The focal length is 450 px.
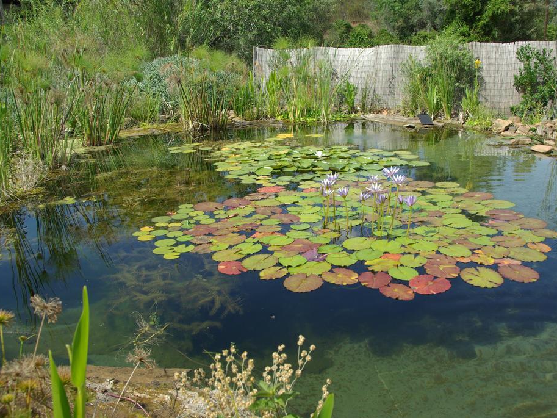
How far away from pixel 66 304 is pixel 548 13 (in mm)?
20281

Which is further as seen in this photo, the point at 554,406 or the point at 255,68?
the point at 255,68

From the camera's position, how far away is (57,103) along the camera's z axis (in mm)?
5027

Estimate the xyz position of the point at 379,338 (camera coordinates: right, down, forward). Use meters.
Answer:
(0.47, 0.60, 2.10)

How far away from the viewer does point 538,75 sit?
815 cm

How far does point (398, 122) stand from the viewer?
8695 millimetres

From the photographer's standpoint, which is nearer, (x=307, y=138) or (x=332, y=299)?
(x=332, y=299)

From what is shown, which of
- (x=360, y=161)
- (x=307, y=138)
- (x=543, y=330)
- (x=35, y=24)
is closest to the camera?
(x=543, y=330)

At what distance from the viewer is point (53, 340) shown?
7.24ft

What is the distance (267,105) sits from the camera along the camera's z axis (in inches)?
369

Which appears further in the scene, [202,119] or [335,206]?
[202,119]

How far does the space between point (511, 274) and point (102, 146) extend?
589 cm

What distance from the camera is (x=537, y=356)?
1.92 meters

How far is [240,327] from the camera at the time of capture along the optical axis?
7.33 feet

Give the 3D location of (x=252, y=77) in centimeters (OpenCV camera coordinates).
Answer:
(-53, -275, 949)

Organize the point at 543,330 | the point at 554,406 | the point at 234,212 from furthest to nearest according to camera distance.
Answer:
the point at 234,212 > the point at 543,330 > the point at 554,406

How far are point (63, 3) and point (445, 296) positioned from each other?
11539 mm

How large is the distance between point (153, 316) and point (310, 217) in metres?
1.52

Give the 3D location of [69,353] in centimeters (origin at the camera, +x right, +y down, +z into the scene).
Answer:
(-36, 25, 80)

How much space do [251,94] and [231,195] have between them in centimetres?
547

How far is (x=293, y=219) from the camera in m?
3.49

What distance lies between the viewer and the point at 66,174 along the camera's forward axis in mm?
5329

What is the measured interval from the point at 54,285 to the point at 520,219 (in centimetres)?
318
